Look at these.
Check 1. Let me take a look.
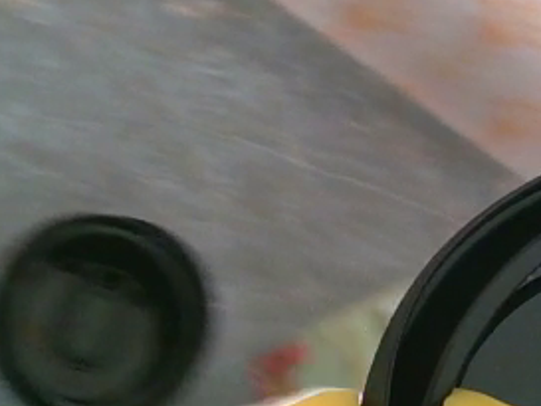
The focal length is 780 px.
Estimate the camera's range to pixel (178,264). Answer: 35.9 cm.
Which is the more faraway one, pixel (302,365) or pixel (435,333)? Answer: Pixel (302,365).
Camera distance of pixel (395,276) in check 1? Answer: 50.1 cm.
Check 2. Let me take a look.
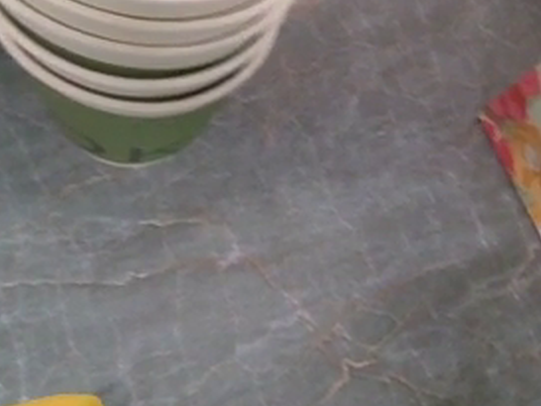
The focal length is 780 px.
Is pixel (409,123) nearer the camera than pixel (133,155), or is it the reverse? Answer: Pixel (133,155).
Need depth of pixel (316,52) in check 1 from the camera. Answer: 53.3 cm.
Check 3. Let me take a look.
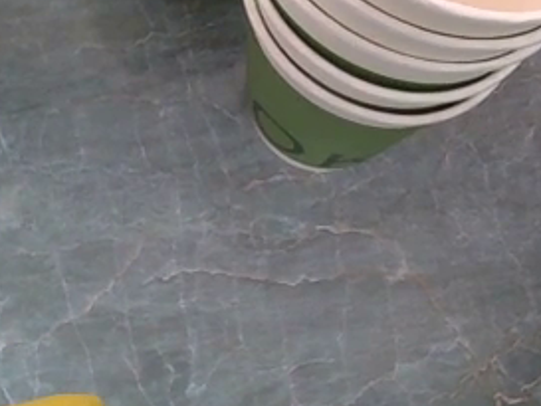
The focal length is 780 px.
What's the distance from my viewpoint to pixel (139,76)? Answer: 32.8 cm.
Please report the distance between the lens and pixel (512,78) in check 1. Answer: 53.1 cm.
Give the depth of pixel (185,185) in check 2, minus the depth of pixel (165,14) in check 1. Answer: -14.2 cm.
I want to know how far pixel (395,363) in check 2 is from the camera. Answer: 33.6 cm.
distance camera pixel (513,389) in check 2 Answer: 34.3 cm.
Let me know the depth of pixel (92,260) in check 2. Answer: 32.4 cm.
